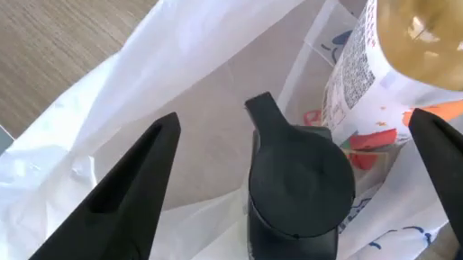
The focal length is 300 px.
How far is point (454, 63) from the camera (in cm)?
10.0
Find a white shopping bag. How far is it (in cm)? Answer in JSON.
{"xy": [222, 46], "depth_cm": 17.4}
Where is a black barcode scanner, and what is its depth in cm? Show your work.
Position in the image: (302, 183)
Opposite edges: (248, 188), (354, 186)
Size in the image = sqrt((354 - 248)**2 + (188 - 186)**2) = 106 px
Actual size ~ 3.0 cm
Distance from the camera = focal length * actual size / size in the image = 300 * 3.0 / 106 = 8.5 cm
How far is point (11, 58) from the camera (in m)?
0.252
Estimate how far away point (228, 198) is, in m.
0.210
